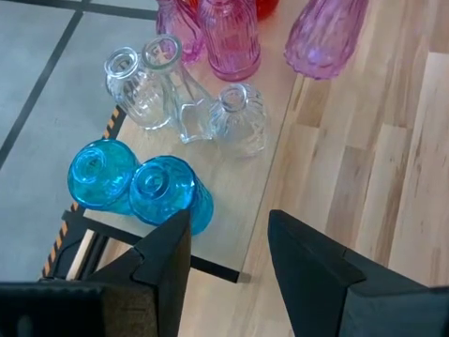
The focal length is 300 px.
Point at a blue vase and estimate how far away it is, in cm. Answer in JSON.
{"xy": [105, 163], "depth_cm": 27.4}
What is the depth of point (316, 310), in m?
0.07
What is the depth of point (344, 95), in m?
0.50
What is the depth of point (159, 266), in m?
0.07
